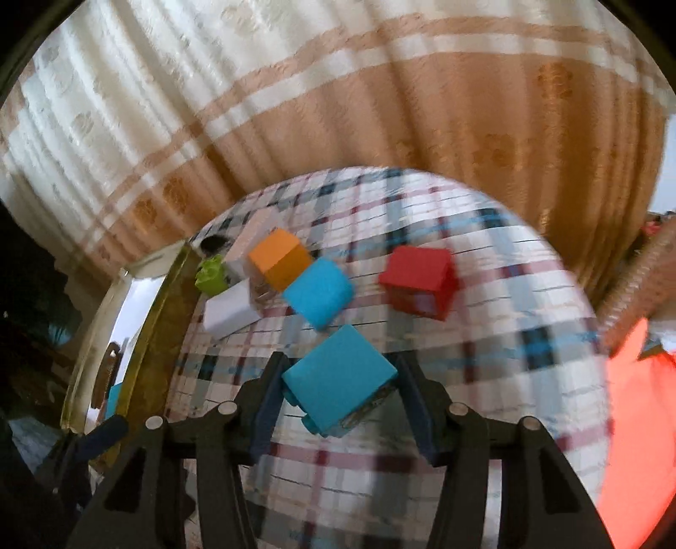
Compute the depth of the blue block seen at column 338, row 378 in camera coordinates. [centimeters] A rough figure will do. Leave out the unit. Answer: 10
How far is the point at column 446, row 107 from where the picture was taken, in centimeters? A rough figure will do. Leave out the unit. Answer: 27
How far apart, point to point, are the blue block seen at column 338, row 378 and the point at column 369, row 253, in centimeters? A rough figure will do. Leave out the unit. Answer: 13
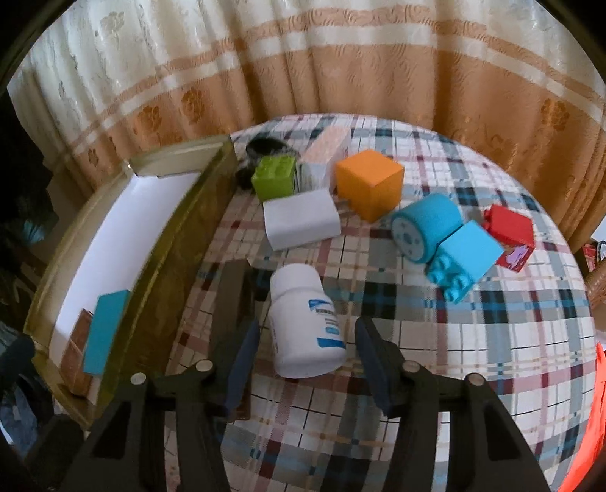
Compute the depth of the white pill bottle seen at column 307, row 326 in camera coordinates. [centimeters] A rough figure will do. Leave out the unit. Answer: 10
How far is the dark flat bar seen at column 231, row 299 from where the picture was taken, in centimeters? A rough figure will do. Leave out the unit. Answer: 13
How far apart, point to point, are the dark flat bar seen at column 231, row 299 and the pale box seen at column 328, row 151, in centimeters? A rough figure will do. Leave out the unit. Answer: 13
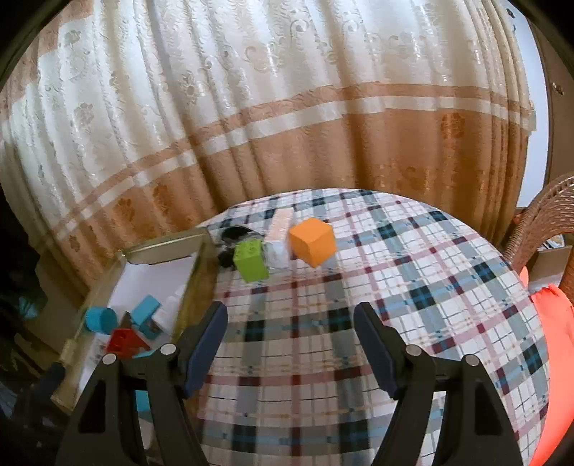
Compute the depth of the orange cube seen at column 312, row 242 in camera coordinates. [centimeters] A rough figure will do. Leave out the unit. Answer: 23
How far is the point at column 314, row 309 from where the picture was taken, in centimeters? A rough figure will do. Leave out the unit. Answer: 21
How far apart, point to point, are the orange cube seen at column 312, row 242 and the point at column 167, row 355, in centimeters? A rough figure will do. Leave out the unit. Answer: 19
